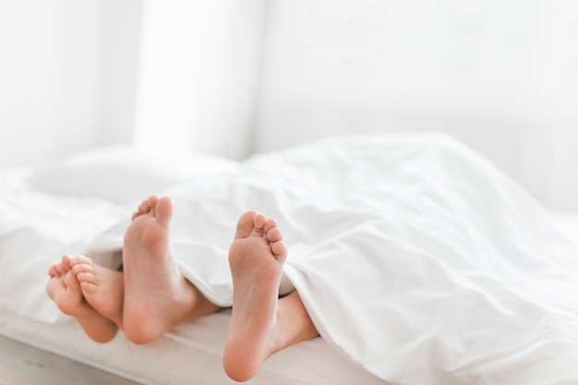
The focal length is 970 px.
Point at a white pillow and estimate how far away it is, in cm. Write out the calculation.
Pixel: (125, 172)
Edge pixels: (29, 179), (237, 164)
Apparent size = sqrt((237 - 29)^2 + (179 - 164)^2) = 209 px
Actual size: about 62.0 cm
Depth = focal length * actual size / apparent size = 970 * 62.0 / 209 = 287.8 cm
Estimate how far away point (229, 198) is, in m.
2.127
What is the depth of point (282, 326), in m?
1.750
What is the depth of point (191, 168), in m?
2.929
